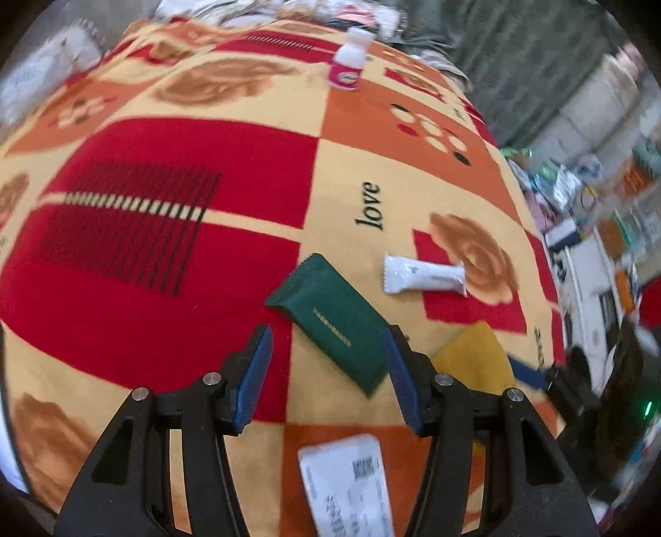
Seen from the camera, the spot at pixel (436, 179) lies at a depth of 274 millimetres.
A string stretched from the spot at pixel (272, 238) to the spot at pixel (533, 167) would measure 2317 millimetres.
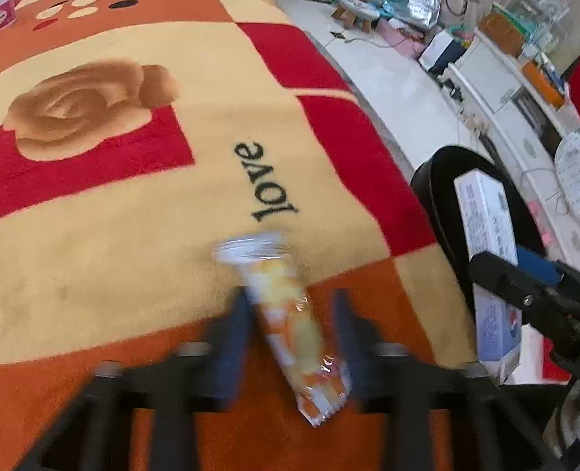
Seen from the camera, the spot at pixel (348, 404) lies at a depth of 116 millimetres.
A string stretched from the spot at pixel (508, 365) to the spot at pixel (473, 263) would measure 64 millimetres.
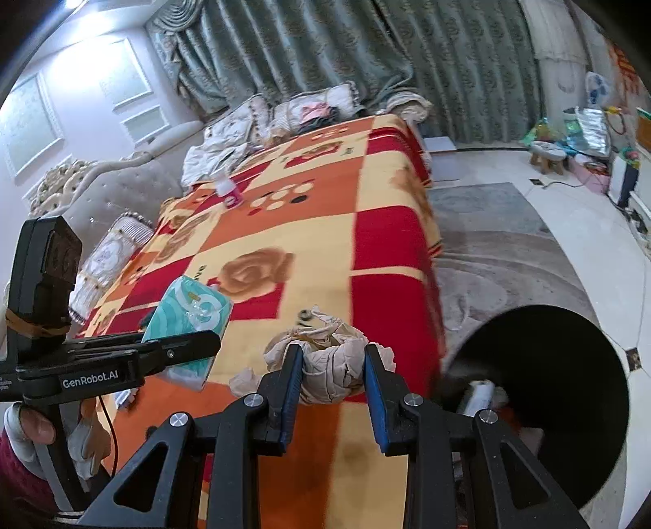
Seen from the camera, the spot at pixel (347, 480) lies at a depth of 132 millimetres.
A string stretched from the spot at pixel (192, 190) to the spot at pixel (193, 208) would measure 505 millimetres.
